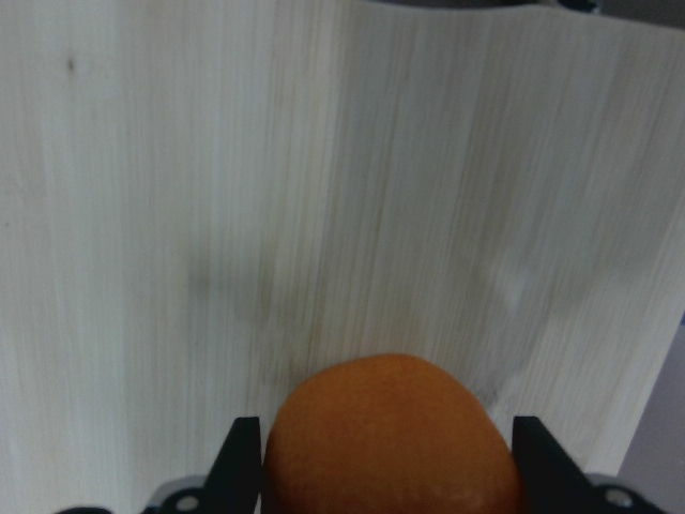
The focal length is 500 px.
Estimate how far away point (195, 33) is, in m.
0.126
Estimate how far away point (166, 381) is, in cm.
16.0
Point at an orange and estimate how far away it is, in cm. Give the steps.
Pixel: (381, 434)
Edges: (270, 434), (499, 434)
Apparent size = 499 - 270 = 229 px
True size ≈ 6.2 cm
Distance from the camera = focal length * true size / apparent size = 500 * 6.2 / 229 = 13.5 cm
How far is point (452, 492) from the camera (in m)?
0.113
